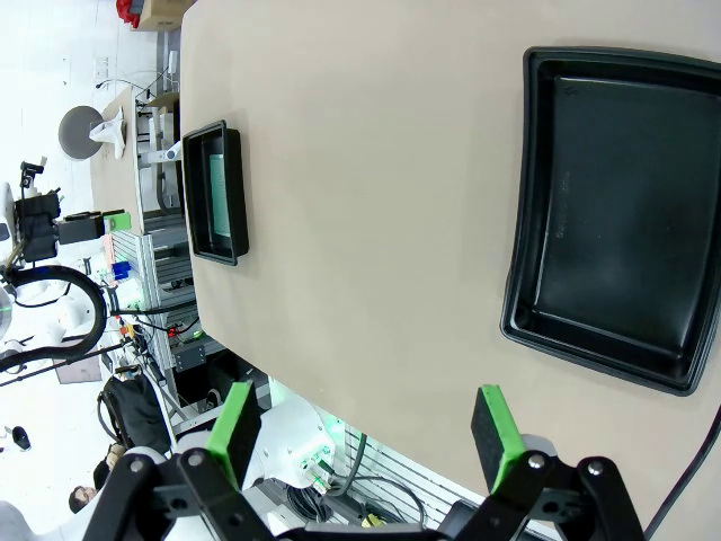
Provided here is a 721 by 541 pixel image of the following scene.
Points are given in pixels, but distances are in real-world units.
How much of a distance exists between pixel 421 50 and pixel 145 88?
3193mm

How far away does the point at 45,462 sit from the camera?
83.78 inches

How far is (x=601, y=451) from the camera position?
0.251m

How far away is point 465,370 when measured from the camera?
1.080 ft

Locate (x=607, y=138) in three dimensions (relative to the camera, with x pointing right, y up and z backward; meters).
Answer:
(0.153, 0.089, -0.206)

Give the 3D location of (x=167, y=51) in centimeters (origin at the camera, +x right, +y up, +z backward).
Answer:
(-154.3, 183.8, -259.4)

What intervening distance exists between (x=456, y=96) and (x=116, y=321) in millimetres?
2137

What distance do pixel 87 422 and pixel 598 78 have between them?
10.757ft

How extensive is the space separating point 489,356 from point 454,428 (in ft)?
0.290

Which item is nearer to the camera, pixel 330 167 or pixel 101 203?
pixel 330 167

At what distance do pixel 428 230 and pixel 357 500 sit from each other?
0.632m

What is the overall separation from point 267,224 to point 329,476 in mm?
487

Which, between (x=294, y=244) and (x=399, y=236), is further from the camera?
(x=294, y=244)

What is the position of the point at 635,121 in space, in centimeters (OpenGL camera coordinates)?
(16.7, 9.7, -19.0)

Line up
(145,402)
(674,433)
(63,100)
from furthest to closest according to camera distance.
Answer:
(63,100), (145,402), (674,433)

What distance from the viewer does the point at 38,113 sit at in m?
2.066

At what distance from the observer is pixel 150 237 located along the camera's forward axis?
1472 mm

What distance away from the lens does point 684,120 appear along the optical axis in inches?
6.58

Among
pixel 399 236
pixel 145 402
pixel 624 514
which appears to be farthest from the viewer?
pixel 145 402

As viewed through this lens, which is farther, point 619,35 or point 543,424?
point 543,424

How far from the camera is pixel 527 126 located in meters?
0.216

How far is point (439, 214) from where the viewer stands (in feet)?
1.026

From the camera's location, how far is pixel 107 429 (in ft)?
5.163
